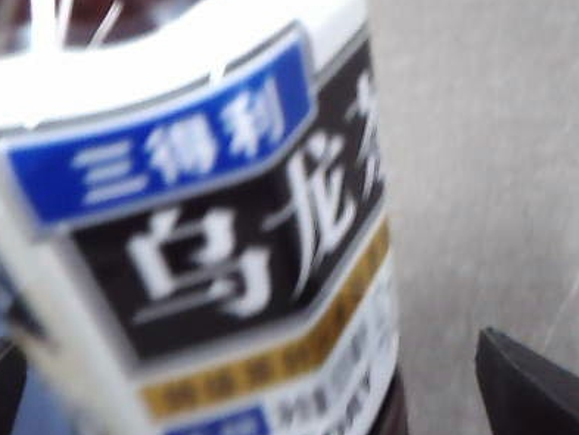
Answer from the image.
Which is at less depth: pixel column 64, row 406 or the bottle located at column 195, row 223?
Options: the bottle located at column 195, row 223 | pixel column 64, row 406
the bottle located at column 195, row 223
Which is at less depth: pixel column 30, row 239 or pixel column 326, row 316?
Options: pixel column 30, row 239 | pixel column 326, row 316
pixel column 30, row 239
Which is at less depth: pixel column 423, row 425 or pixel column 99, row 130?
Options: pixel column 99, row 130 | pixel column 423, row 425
pixel column 99, row 130
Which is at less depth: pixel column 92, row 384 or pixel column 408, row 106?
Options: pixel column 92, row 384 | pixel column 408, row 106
pixel column 92, row 384
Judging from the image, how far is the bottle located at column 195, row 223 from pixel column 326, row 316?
2.7 centimetres
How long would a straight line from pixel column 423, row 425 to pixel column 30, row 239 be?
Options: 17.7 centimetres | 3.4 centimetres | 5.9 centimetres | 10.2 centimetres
17.7 centimetres
